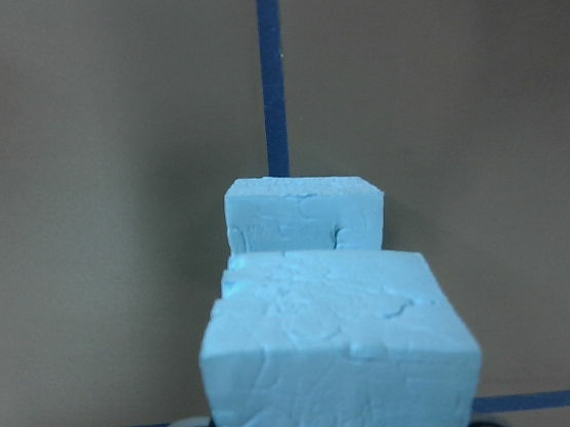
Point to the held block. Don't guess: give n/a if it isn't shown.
(341, 366)

